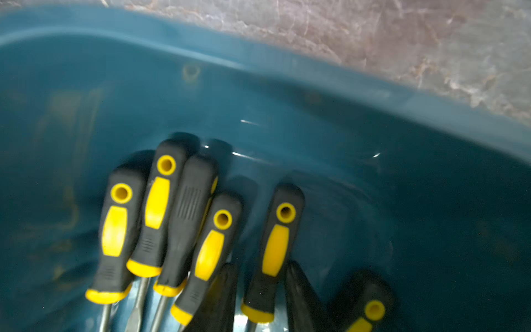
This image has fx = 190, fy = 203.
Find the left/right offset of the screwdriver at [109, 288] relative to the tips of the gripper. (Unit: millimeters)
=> left: 71
